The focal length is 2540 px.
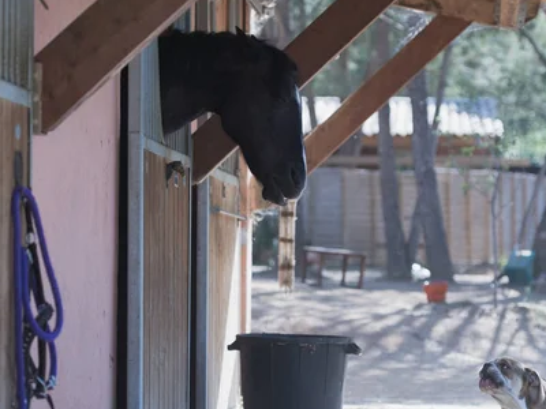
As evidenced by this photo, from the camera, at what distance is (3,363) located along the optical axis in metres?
8.66

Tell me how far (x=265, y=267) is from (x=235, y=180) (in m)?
31.3

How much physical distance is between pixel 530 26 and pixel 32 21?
56952mm

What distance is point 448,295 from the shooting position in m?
40.7

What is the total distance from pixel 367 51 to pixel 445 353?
102 feet

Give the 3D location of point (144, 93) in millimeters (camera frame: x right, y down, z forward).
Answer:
(-664, -572, 13075)

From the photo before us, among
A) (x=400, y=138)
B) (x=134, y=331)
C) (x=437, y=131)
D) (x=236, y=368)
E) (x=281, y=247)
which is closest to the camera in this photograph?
(x=134, y=331)

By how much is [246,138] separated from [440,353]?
1875 cm

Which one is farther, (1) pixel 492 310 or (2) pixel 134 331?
(1) pixel 492 310

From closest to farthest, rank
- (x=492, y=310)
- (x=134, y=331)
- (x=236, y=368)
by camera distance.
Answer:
(x=134, y=331), (x=236, y=368), (x=492, y=310)

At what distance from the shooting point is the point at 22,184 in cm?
901

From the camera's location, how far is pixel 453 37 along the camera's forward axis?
20.0 m

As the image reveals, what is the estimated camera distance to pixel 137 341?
41.6ft

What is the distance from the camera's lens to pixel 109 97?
12.7 m

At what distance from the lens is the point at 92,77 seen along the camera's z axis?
31.1 ft

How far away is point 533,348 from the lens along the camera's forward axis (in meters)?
32.7

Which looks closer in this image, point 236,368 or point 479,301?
point 236,368

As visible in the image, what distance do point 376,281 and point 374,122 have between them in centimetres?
1813

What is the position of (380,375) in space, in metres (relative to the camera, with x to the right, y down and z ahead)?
(1.28, 2.04, 30.19)

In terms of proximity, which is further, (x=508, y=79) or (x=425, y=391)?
(x=508, y=79)

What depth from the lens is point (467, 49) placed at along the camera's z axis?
64.7 meters

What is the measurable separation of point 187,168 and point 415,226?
35.6 m

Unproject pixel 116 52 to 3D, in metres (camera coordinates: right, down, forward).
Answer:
(-0.59, -0.57, 9.56)
